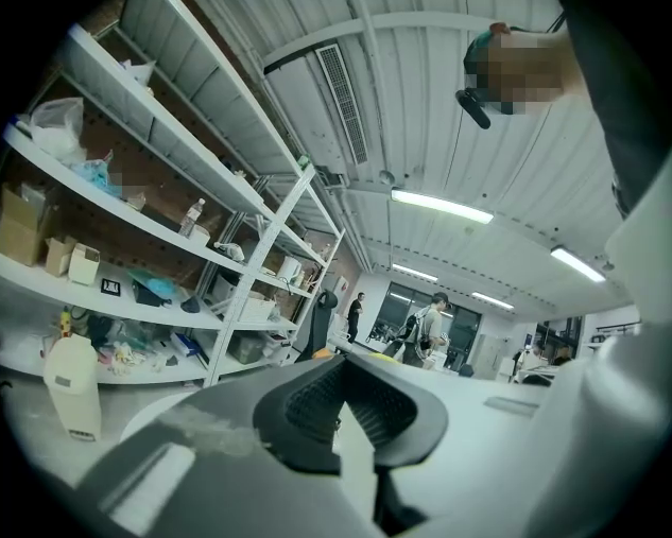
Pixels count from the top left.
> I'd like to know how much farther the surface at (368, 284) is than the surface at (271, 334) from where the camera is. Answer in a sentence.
The camera's distance to the surface at (368, 284) is greater than its distance to the surface at (271, 334) by 3.68 metres.
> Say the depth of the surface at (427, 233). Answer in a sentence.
The distance from the camera to the surface at (427, 233) is 2.64 metres.
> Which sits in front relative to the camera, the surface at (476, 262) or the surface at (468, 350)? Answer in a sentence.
Of the surface at (476, 262) and the surface at (468, 350), the camera is closer to the surface at (476, 262).
